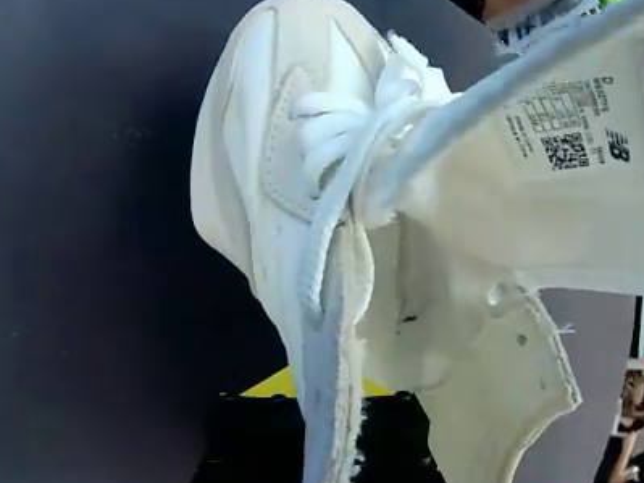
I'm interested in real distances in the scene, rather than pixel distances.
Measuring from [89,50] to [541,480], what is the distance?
71.4 cm

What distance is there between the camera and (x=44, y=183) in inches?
6.73

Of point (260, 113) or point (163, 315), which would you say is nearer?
point (260, 113)

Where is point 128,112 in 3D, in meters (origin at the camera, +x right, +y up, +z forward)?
(-0.135, 0.089, 0.198)

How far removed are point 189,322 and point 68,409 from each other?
0.112 meters

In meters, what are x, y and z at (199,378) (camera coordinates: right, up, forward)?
(-0.079, -0.089, 0.198)

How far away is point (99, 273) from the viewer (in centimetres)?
18.2

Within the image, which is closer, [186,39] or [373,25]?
[186,39]

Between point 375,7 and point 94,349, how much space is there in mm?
389

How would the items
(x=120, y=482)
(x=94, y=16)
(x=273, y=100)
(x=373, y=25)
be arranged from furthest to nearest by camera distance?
(x=373, y=25) > (x=94, y=16) > (x=120, y=482) > (x=273, y=100)

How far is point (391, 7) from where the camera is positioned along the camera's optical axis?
300 mm

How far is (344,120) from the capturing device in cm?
9.8

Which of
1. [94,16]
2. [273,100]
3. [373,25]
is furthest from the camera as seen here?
[373,25]

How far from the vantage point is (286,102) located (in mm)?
103

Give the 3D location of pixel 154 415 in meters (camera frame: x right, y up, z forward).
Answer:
(-0.109, -0.115, 0.183)

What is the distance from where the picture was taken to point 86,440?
0.161m

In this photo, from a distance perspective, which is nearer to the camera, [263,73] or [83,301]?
[263,73]

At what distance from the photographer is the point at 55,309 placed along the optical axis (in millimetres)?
167

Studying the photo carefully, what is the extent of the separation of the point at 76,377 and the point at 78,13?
28.2 cm

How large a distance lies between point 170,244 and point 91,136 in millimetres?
97

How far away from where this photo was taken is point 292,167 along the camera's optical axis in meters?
0.099

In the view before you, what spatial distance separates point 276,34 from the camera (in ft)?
0.358

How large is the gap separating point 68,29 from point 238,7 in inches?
5.88
